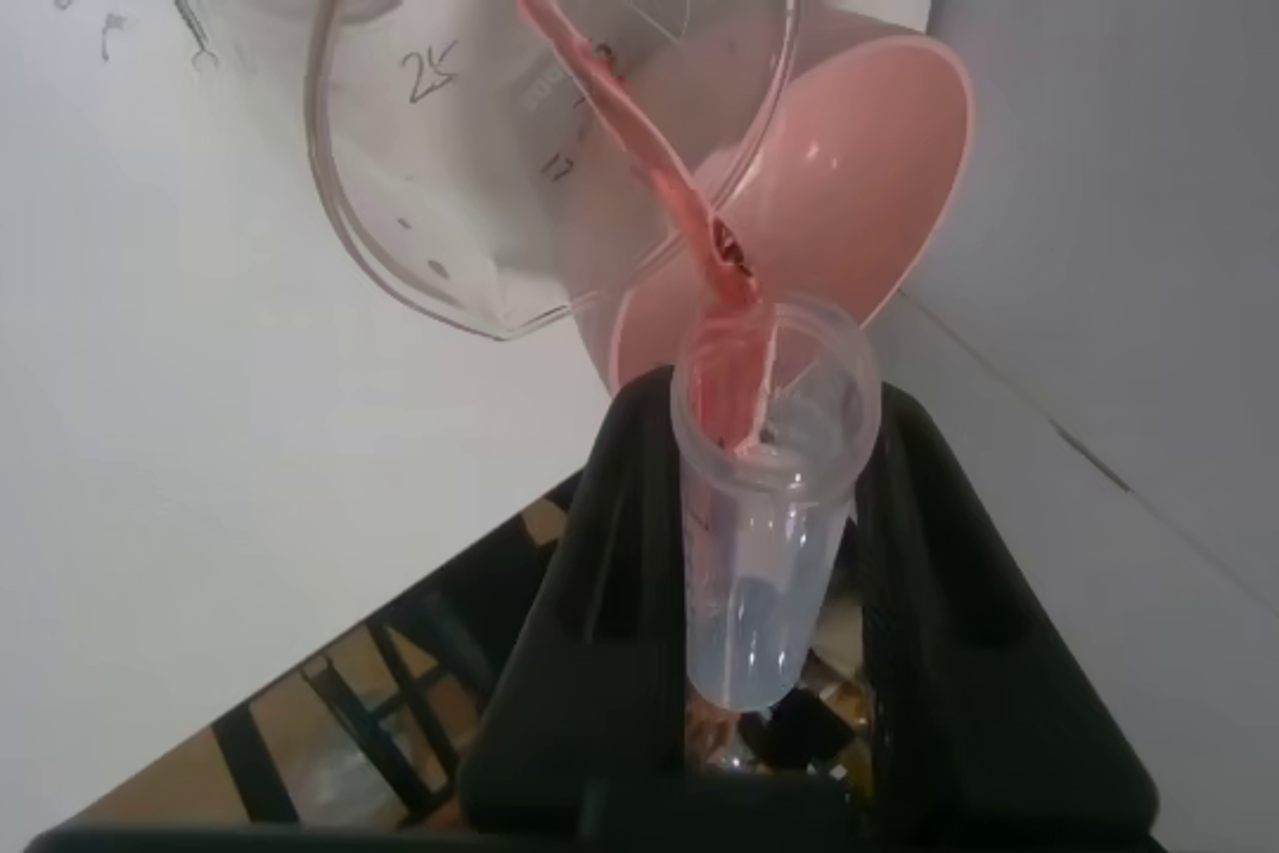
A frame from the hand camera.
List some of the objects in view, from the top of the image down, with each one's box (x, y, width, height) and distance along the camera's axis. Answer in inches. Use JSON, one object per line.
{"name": "clear plastic beaker", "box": [306, 0, 492, 339], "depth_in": 8.9}
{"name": "pink cup", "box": [571, 2, 402, 389], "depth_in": 11.1}

